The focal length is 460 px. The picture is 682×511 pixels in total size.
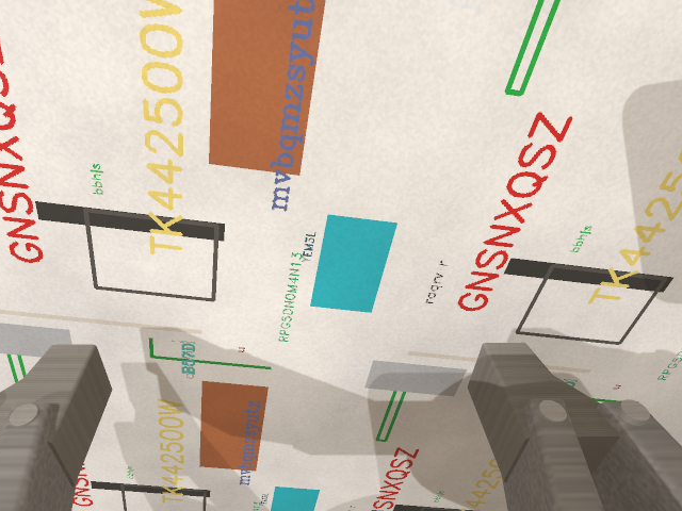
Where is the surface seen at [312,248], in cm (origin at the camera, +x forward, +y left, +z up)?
(10.1, 0.7, 0.2)

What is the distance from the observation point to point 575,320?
0.119 metres

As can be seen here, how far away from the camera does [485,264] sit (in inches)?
4.23

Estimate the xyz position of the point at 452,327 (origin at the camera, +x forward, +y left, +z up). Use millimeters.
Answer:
(117, -28, -18)

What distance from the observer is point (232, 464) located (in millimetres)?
144

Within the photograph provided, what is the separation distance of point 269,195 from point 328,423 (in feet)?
0.248

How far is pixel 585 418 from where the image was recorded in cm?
8.9

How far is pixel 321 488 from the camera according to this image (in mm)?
154

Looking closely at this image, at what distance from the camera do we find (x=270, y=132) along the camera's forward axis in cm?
8.6

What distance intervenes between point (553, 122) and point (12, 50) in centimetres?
9.9

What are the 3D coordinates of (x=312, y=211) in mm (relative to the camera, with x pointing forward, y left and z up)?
(96, 6, 9)

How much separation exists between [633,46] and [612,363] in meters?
0.082

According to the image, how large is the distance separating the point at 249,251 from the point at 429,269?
0.041 m

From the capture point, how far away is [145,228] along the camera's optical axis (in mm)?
95

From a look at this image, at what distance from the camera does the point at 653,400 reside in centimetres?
13.8

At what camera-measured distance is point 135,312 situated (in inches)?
4.23

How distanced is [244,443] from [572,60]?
12.8 centimetres
